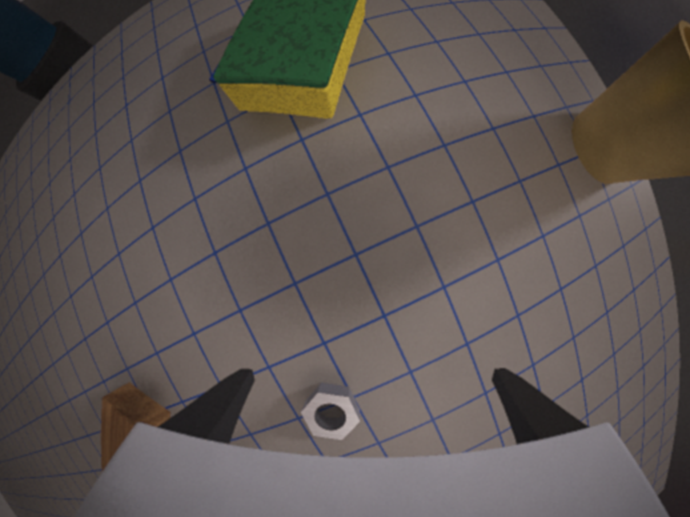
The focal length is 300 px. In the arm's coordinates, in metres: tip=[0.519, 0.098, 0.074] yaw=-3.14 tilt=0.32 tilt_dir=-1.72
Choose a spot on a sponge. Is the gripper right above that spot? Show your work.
Sponge: pixel (295, 43)
Where the gripper would land: (368, 343)
Offset right in the image ≈ -0.034 m
Offset up in the image ≈ 0.141 m
Image right, in the arm's axes = (cos(yaw), sin(yaw)) = (cos(-3.14), sin(-3.14)) = (-1.000, -0.002)
Image up, in the arm's axes = (-sin(yaw), cos(yaw)) = (0.002, -1.000)
Move = offset right * image right + offset up * image up = -0.034 * (-1.000, -0.002) + 0.141 * (0.002, -1.000) = (0.034, -0.141) m
Goal = tip + move = (0.519, 0.098) + (0.034, -0.141) = (0.553, -0.043) m
Distance to move = sqrt(0.034^2 + (-0.141)^2) = 0.145 m
Lined up (within 0.02 m)? 0.145 >= 0.02, so no
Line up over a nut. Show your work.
Nut: pixel (327, 423)
Where the gripper would land: (368, 343)
Offset right in the image ≈ -0.023 m
Offset up in the image ≈ -0.043 m
Image right, in the arm's axes = (cos(yaw), sin(yaw)) = (cos(-3.14), sin(-3.14)) = (-1.000, -0.002)
Image up, in the arm's axes = (-sin(yaw), cos(yaw)) = (0.002, -1.000)
Move = offset right * image right + offset up * image up = -0.023 * (-1.000, -0.002) + (-0.043) * (0.002, -1.000) = (0.023, 0.043) m
Goal = tip + move = (0.519, 0.098) + (0.023, 0.043) = (0.542, 0.141) m
Distance to move = sqrt(0.023^2 + 0.043^2) = 0.049 m
Already lined up (within 0.02 m)? 0.049 >= 0.02, so no
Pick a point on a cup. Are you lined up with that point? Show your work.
Cup: pixel (641, 128)
Where the gripper would land: (368, 343)
Offset right in the image ≈ 0.128 m
Offset up in the image ≈ 0.106 m
Image right, in the arm's axes = (cos(yaw), sin(yaw)) = (cos(-3.14), sin(-3.14)) = (-1.000, -0.002)
Image up, in the arm's axes = (-sin(yaw), cos(yaw)) = (0.002, -1.000)
Move = offset right * image right + offset up * image up = 0.128 * (-1.000, -0.002) + 0.106 * (0.002, -1.000) = (-0.128, -0.106) m
Goal = tip + move = (0.519, 0.098) + (-0.128, -0.106) = (0.391, -0.008) m
Distance to move = sqrt((-0.128)^2 + (-0.106)^2) = 0.166 m
Lined up (within 0.02 m)? 0.166 >= 0.02, so no
